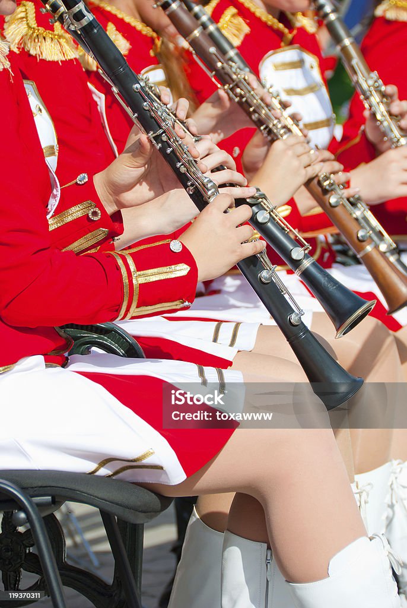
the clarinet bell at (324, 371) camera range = 1.35 meters.
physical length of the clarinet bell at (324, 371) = 0.11 meters.
